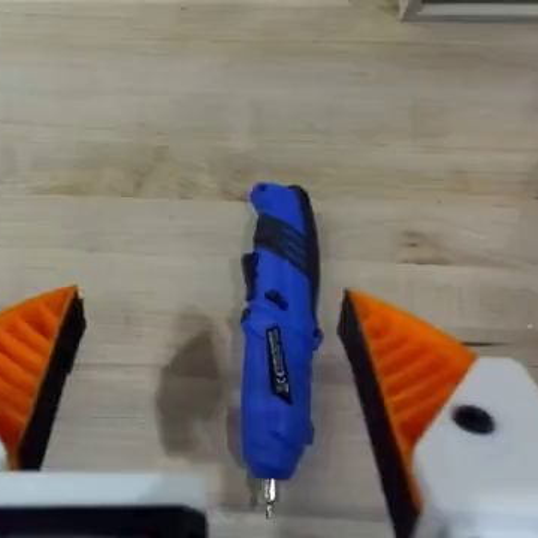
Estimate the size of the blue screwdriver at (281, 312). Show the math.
Physical size ≈ 20.0 cm
Edges: (281, 186), (281, 480)
Apparent size = 480 − 186 = 294 px
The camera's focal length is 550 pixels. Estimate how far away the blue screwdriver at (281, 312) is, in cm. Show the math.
Depth = focal length × physical size ÷ apparent size = 550 × 20.0 ÷ 294 = 37.4 cm
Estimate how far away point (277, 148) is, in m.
0.442
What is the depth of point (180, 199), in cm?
43.6
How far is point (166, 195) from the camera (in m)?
0.438
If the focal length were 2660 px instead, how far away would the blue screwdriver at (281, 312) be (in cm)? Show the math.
Depth = focal length × physical size ÷ apparent size = 2660 × 20.0 ÷ 294 = 181.0 cm
